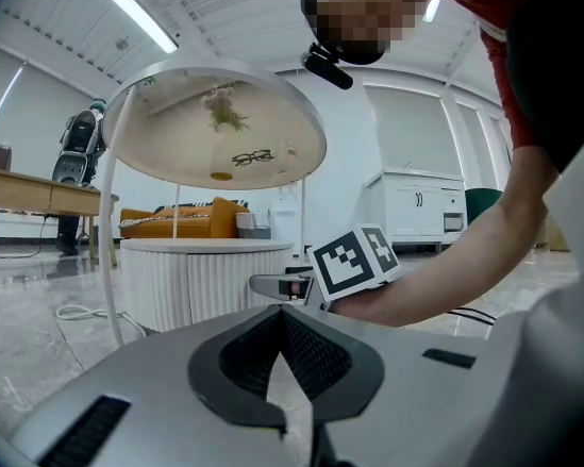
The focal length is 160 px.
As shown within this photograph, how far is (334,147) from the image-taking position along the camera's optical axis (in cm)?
184.1

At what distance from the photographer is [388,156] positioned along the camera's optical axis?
1.813 metres

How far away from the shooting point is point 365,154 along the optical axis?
5.923 feet

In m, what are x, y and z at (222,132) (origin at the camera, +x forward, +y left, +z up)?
(0.307, 0.153, 0.229)

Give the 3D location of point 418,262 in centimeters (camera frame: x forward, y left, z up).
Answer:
(118.0, -106.5, -24.4)

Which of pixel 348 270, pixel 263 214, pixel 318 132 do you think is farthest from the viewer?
pixel 263 214

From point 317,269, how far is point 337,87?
2822 millimetres

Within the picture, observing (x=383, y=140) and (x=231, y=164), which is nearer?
(x=231, y=164)

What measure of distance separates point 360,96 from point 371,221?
1.849 metres

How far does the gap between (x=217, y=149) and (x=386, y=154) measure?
7.103 ft

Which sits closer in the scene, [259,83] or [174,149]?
[259,83]

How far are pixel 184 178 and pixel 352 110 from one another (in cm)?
232.9

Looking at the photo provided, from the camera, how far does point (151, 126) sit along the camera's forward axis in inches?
8.60

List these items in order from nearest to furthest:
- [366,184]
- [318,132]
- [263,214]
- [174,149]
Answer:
[318,132], [174,149], [263,214], [366,184]

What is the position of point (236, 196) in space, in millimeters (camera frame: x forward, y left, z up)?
(1964, 708, 480)

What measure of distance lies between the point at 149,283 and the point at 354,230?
0.292 metres

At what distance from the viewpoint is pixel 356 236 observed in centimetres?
15.3

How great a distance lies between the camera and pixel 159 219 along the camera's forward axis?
139.5 cm

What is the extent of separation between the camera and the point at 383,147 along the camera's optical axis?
1.818 meters

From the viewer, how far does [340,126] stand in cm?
183.9

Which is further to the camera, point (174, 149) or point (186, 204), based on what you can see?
point (186, 204)

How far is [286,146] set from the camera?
379 millimetres

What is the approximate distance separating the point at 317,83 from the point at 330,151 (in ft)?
4.021
